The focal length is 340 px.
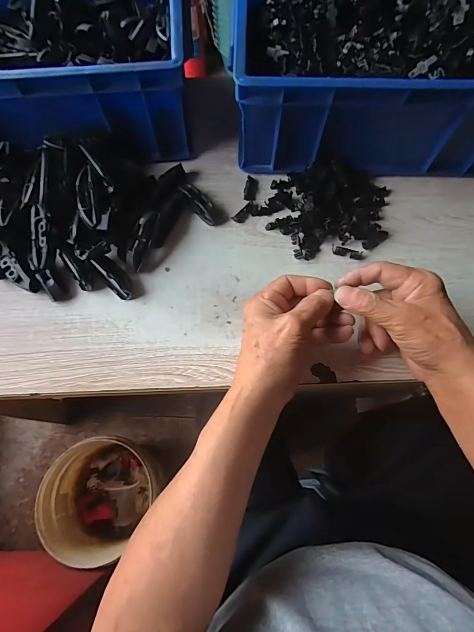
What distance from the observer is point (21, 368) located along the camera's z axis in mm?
358

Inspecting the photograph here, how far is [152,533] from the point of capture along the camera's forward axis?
29.0cm

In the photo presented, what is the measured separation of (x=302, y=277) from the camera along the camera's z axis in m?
0.335

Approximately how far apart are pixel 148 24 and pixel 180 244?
29.0 cm

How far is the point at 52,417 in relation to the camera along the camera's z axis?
1001 mm

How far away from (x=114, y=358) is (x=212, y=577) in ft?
0.727

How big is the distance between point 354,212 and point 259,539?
0.416 meters

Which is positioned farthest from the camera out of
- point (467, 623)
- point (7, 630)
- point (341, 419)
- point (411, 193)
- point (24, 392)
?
point (341, 419)

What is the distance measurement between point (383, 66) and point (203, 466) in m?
0.421

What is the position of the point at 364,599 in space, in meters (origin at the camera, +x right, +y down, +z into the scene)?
(0.110, 0.245, 0.298)

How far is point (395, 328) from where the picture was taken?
0.299 meters

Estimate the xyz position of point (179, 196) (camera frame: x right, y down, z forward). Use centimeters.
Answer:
(-7.0, -14.6, 41.9)

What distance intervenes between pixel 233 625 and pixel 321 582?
0.329ft

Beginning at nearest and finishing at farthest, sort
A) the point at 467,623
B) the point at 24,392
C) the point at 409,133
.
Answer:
the point at 467,623, the point at 24,392, the point at 409,133

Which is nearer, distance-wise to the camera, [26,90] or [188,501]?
[188,501]

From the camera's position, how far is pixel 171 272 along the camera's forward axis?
40.5 centimetres

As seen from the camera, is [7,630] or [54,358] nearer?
[54,358]

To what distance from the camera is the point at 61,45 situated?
444 millimetres

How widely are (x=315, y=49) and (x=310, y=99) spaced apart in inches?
3.03

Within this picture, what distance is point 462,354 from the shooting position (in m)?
0.284

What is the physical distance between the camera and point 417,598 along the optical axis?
0.289 m

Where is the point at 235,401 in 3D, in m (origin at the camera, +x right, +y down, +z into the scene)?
(-0.001, 0.071, 0.287)

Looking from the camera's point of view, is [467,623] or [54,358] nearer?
[467,623]
